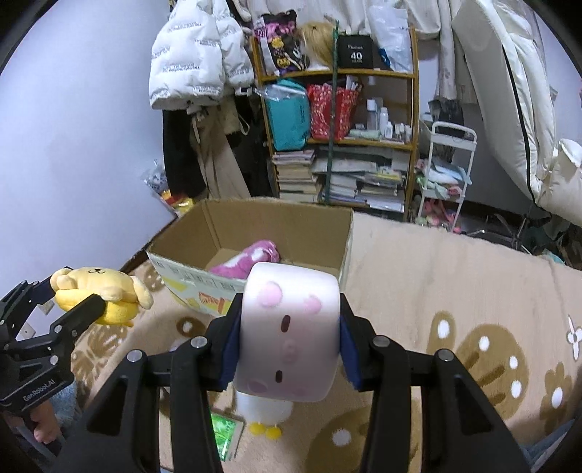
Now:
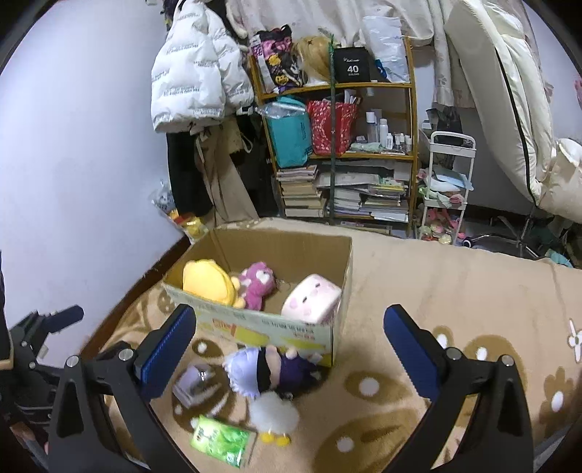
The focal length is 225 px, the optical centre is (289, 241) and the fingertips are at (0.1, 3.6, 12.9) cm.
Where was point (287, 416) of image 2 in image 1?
[278, 405]
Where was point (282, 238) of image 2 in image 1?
[279, 209]
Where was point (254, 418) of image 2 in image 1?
[241, 406]
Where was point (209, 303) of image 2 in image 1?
[195, 273]
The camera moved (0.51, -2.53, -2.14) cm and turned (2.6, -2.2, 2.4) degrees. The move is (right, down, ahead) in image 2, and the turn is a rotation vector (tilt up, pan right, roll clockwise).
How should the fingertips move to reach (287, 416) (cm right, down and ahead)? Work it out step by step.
In image 1: (278, 405)
Lens distortion: too large to triangulate
Estimated depth ≈ 18.8 cm
Right of the camera ≈ -0.2 cm
Down from the camera ≈ 18.9 cm
From the fingertips = (right, down, depth) − fingertips = (-0.2, 18.9, 18.8) − (0.1, 3.6, 12.9) = (-0.3, 15.3, 5.9) cm
Would closing now pinch that exact spot? no
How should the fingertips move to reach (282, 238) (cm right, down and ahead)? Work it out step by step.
In image 1: (279, 209)
Lens distortion: small
With the camera's turn undone = (279, 209) rotated by (-2.6, 2.2, -2.4) degrees = (287, 220)
Disparity in y = 220 − 238 = -18 px
Pixels from centre = 220 − 241 = -21 px
Depth = (focal length × move down − pixels from centre × move ahead) / disparity = (225 × (-2.53) − (-21) × (-2.14)) / (-18) = (-569.25 − 44.94) / (-18) = -614.19 / (-18) = 34.1 cm
Right of the camera = (x − centre x) × depth / focal length = (282 − 289) × 34.1 / 225 = -1.1 cm
Down from the camera = (y − centre y) × depth / focal length = (238 − 241) × 34.1 / 225 = -0.5 cm
From the fingertips = (right, down, depth) − fingertips = (-1.1, -0.5, 34.1) − (0.1, 3.6, 12.9) = (-1.2, -4.1, 21.2) cm
Would closing now pinch that exact spot? no
